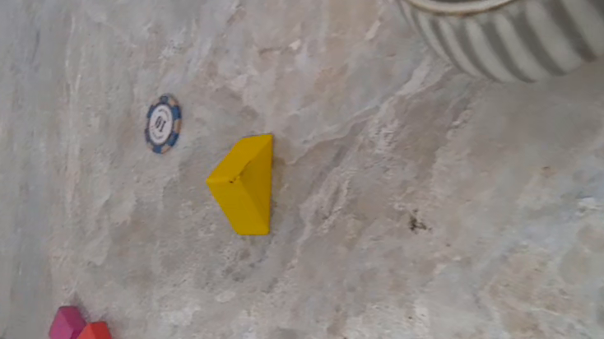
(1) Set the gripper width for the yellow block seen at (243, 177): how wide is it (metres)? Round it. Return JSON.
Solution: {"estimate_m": 0.04}
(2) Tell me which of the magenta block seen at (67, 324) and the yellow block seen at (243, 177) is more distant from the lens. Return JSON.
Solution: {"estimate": "magenta block"}
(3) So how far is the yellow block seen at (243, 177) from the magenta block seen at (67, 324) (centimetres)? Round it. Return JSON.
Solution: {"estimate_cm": 23}
